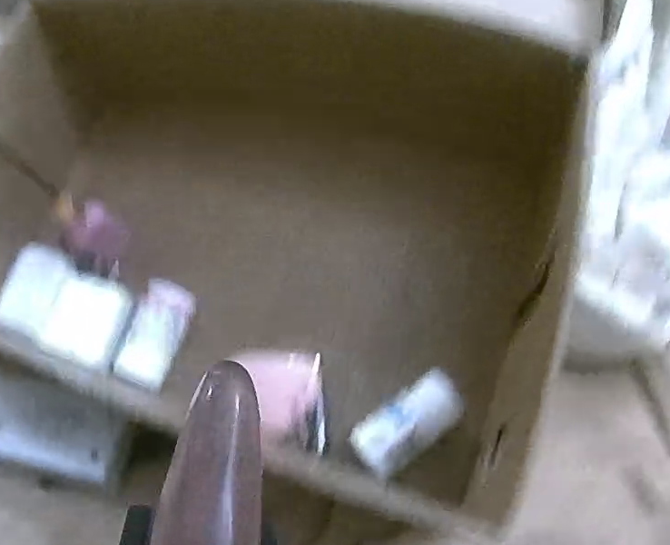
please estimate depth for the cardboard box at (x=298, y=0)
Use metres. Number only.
0.235
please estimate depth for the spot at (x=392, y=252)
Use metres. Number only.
0.284
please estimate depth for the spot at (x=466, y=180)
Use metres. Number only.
0.296
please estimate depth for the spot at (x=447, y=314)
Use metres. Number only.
0.268
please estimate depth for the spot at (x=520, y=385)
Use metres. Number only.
0.200
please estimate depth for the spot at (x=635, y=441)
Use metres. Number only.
0.245
